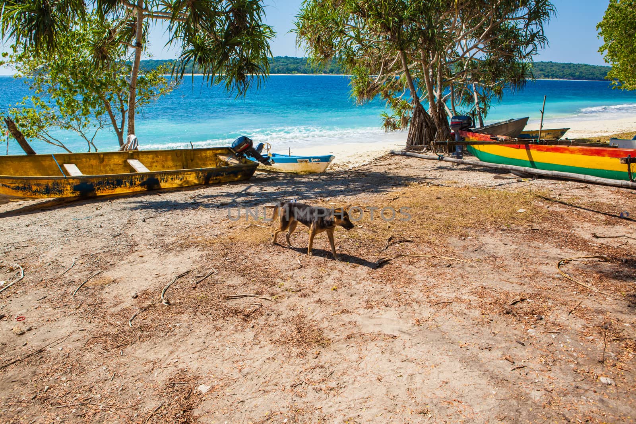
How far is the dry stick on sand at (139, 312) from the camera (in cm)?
416.4
